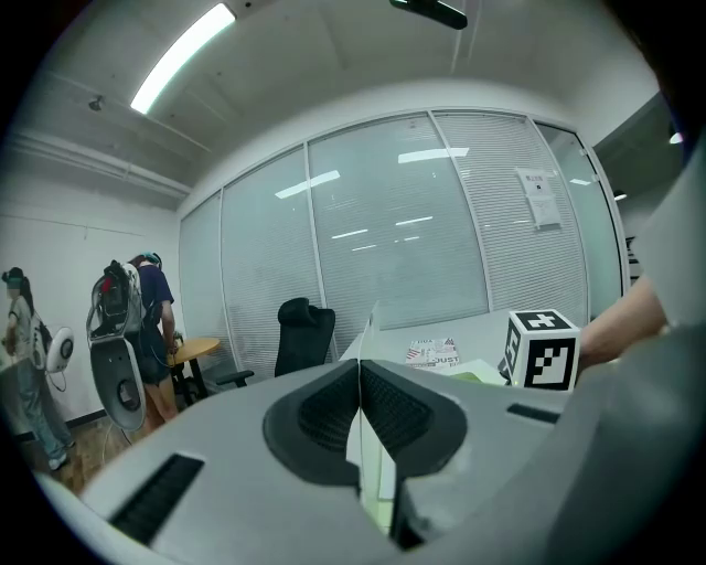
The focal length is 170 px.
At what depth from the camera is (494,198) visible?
881mm

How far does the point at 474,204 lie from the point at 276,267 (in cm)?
150.2

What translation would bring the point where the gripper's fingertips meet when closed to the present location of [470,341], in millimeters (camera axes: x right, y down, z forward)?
(471, 207, 480)

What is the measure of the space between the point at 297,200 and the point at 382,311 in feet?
3.447

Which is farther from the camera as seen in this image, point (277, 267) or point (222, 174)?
point (222, 174)

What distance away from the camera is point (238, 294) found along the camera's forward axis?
1.318 meters

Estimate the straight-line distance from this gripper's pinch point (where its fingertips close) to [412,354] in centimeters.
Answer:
51.8

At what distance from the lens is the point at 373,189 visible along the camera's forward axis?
42.02 inches

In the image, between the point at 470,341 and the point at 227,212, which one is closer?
the point at 470,341

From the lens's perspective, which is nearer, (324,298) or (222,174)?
(324,298)

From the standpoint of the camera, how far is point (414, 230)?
1.007 metres

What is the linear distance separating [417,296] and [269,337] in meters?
1.178

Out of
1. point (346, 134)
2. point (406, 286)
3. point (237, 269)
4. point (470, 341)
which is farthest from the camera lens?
point (237, 269)

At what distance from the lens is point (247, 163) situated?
1336mm

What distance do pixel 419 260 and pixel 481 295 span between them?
1.512 ft

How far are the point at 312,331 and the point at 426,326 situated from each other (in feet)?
2.221

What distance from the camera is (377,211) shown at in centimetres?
106.0

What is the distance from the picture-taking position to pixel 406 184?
1018 mm

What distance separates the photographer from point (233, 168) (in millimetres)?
1387

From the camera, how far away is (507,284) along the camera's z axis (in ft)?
2.829

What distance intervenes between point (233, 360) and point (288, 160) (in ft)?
6.471

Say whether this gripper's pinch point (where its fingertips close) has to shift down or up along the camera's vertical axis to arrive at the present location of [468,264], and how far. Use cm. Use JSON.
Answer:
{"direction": "up", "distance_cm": 14.6}

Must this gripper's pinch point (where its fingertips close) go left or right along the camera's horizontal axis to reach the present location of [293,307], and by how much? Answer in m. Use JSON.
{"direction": "left", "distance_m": 0.383}

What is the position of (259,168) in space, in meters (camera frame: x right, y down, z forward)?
(-0.929, -1.078, 1.310)

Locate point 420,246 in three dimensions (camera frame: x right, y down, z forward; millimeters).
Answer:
(411, -205, 998)

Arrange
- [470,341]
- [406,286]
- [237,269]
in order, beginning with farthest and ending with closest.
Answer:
[237,269], [406,286], [470,341]

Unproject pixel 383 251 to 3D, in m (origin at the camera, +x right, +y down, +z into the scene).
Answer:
(0.178, -0.180, 1.051)
